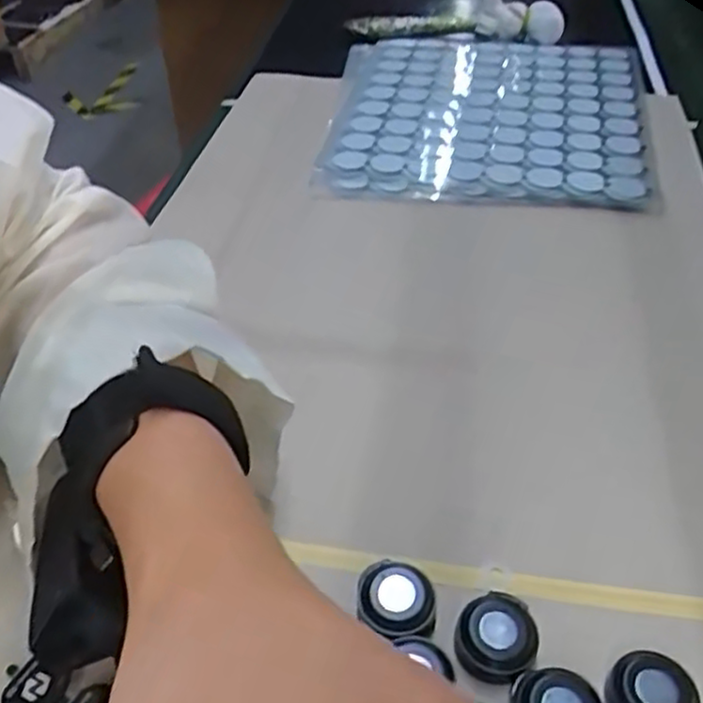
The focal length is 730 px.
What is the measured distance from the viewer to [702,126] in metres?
0.586

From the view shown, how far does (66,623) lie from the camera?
0.224m

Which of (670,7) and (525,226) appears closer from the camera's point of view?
(525,226)

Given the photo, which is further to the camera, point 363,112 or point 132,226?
point 363,112

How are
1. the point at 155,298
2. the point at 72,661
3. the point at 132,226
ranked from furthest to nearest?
the point at 132,226
the point at 155,298
the point at 72,661

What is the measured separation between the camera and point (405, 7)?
0.714 meters

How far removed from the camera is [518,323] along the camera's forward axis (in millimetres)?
663

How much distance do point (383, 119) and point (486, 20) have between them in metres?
0.250

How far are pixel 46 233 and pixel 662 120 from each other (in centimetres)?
47.7

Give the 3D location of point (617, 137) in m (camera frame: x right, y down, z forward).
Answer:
(0.198, -0.160, 0.542)

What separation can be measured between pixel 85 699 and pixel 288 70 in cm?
56.4

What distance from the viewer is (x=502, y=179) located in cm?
50.0

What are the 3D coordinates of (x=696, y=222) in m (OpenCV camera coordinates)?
(0.232, -0.087, 0.487)

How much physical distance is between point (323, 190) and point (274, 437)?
0.860 ft

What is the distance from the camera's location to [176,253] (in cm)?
28.5

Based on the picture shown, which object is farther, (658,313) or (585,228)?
(658,313)

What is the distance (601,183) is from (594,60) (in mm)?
198

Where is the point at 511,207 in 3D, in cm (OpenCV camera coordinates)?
(10.6, -9.5, 48.0)

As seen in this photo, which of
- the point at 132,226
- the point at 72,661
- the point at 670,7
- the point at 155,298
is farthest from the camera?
the point at 670,7

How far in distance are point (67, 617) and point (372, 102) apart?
0.469 metres

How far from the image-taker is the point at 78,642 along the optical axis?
0.225m

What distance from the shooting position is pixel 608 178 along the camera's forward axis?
499 mm

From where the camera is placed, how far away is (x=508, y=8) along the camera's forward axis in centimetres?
70.9
